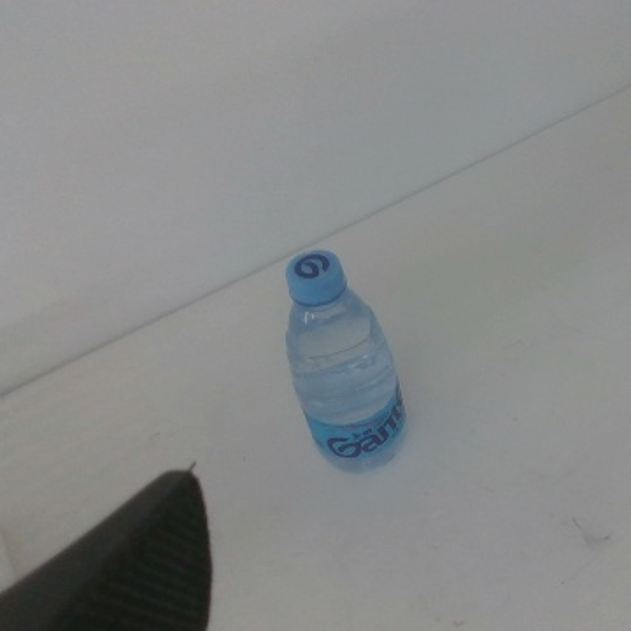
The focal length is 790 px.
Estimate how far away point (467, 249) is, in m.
0.674
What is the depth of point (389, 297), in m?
0.649
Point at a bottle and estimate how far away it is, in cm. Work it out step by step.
Position in the image: (342, 361)
Opposite edges: (292, 372), (387, 348)
Apparent size = √((387 − 292)² + (372 − 348)²) = 98 px
True size ≈ 5.8 cm
Depth = focal length × true size ÷ apparent size = 790 × 5.8 ÷ 98 = 46.8 cm
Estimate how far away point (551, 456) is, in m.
0.525
